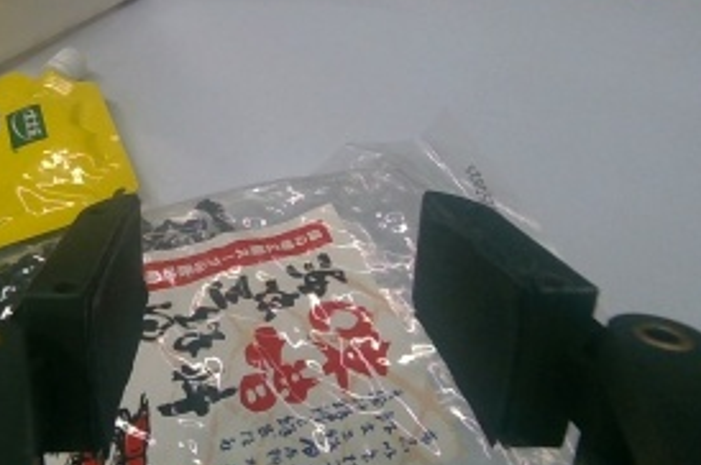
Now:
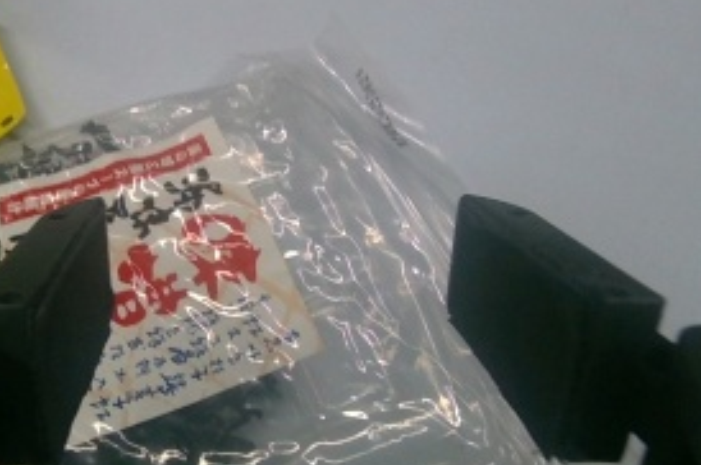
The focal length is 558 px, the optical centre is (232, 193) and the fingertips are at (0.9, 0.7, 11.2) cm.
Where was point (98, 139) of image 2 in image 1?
[218, 217]
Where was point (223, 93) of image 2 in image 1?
[338, 180]
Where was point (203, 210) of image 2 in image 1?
[328, 297]
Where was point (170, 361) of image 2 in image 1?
[301, 453]
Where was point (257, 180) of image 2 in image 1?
[380, 270]
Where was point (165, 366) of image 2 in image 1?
[296, 458]
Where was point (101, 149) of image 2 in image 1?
[217, 228]
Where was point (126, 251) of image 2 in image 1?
[253, 333]
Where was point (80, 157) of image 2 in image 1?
[200, 234]
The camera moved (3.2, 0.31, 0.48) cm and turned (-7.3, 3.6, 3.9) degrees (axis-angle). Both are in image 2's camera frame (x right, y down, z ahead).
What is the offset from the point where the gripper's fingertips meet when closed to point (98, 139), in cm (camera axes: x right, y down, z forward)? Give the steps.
Match in image 1: (218, 217)
Lens distortion: small
Corrected for the turn = (218, 217) rotated by (7.3, -3.6, -3.9) degrees = (182, 148)
Disparity in x = 182 - 98 = 84 px
Pixels from centre = 182 - 232 = -50 px
Depth = (focal length * move right - pixels from centre * move ahead) / disparity = (558 * 3.2 - (-50) * 0.48) / 84 = (1785.6 - (-24)) / 84 = 1809.6 / 84 = 21.5 cm
Right of the camera = (x - centre x) * depth / focal length = (98 - 232) * 21.5 / 558 = -5.2 cm
Down from the camera = (y - centre y) * depth / focal length = (139 - 193) * 21.5 / 558 = -2.1 cm
From the fingertips = (right, down, depth) - fingertips = (-5.2, -2.1, 21.5) - (0.9, 0.7, 11.2) = (-6.1, -2.8, 10.3) cm
Between the fingers? no
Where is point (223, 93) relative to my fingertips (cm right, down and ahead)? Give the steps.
Match in image 1: (338, 180)
Lens distortion: small
Corrected for the turn = (338, 180) rotated by (7.3, -3.6, -3.9) degrees = (300, 103)
Disparity in x = 300 - 223 = 77 px
Pixels from centre = 300 - 232 = 68 px
Depth = (focal length * move right - pixels from centre * move ahead) / disparity = (558 * 3.2 - 68 * 0.48) / 77 = (1785.6 - 32.64) / 77 = 1752.96 / 77 = 22.8 cm
Right of the camera = (x - centre x) * depth / focal length = (223 - 232) * 22.8 / 558 = -0.4 cm
Down from the camera = (y - centre y) * depth / focal length = (93 - 193) * 22.8 / 558 = -4.1 cm
From the fingertips = (right, down, depth) - fingertips = (-0.4, -4.1, 22.8) - (0.9, 0.7, 11.2) = (-1.3, -4.8, 11.6) cm
Between the fingers? no
